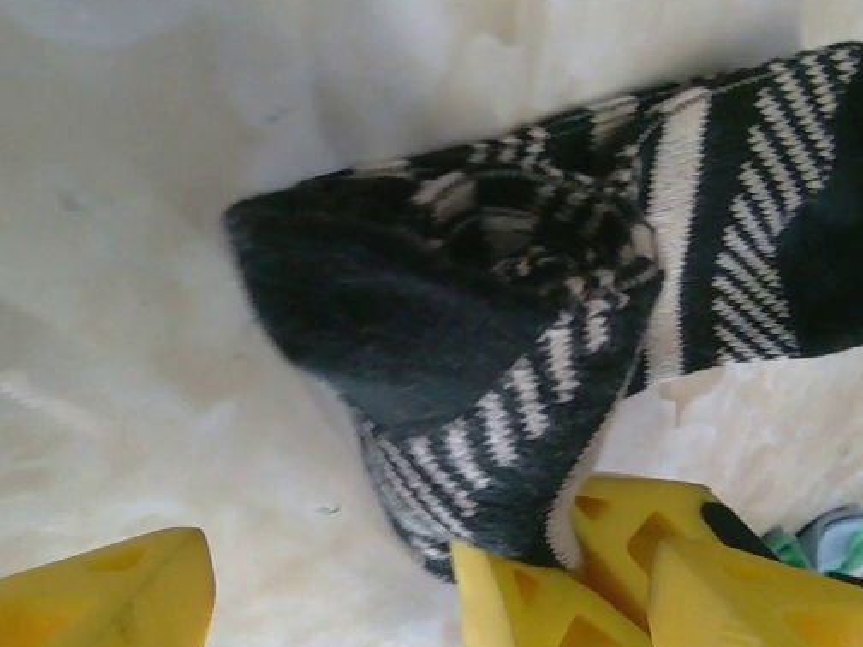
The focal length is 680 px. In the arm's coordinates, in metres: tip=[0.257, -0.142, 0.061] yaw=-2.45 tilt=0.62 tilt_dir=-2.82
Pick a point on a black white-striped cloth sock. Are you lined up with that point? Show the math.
Black white-striped cloth sock: at (475, 351)
Going straight down, the gripper lands at: (289, 370)
Gap right in the image ≈ 0.012 m
Gap up in the image ≈ 0.027 m
Image right, in the arm's axes = (cos(yaw), sin(yaw)) = (cos(-2.45), sin(-2.45)) = (-0.770, -0.638)
Image up, in the arm's axes = (-sin(yaw), cos(yaw)) = (0.638, -0.770)
Move = gap right × image right + gap up × image up = 0.012 × (-0.770, -0.638) + 0.027 × (0.638, -0.770) = (0.008, -0.028) m
Goal = tip + move = (0.257, -0.142) + (0.008, -0.028) = (0.265, -0.170) m
Distance to move = √(0.008² + (-0.028)²) = 0.029 m
Lined up (within 0.02 m)? 0.029 ≥ 0.02, so no
